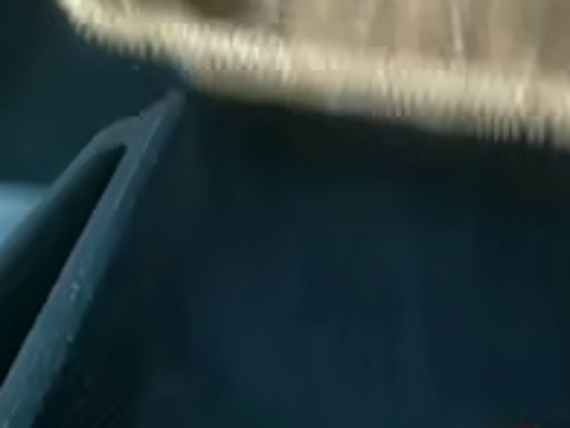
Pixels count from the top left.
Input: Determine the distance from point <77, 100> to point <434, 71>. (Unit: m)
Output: 0.151
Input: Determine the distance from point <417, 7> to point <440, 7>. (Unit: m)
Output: 0.007
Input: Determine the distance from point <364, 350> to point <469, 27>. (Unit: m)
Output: 0.106
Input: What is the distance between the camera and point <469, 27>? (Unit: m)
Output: 0.288
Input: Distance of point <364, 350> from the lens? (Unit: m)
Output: 0.296
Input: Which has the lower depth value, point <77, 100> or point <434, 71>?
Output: point <434, 71>
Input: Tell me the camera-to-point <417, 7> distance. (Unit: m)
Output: 0.293
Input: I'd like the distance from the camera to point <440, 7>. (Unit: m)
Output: 0.291
